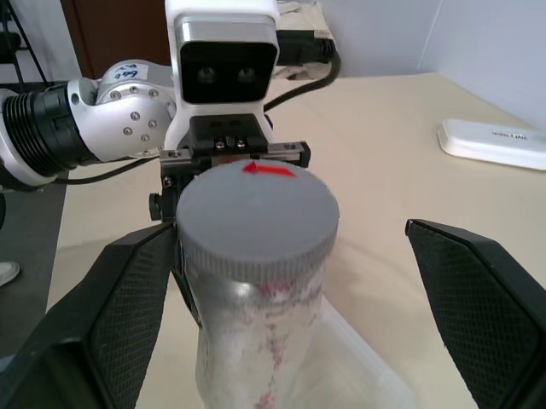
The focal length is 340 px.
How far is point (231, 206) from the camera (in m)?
0.10
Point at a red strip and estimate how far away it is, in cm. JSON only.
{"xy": [252, 168], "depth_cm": 11.4}
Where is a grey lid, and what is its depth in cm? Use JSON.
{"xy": [257, 227], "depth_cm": 9.2}
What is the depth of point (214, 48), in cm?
12.8
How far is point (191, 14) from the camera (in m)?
0.13
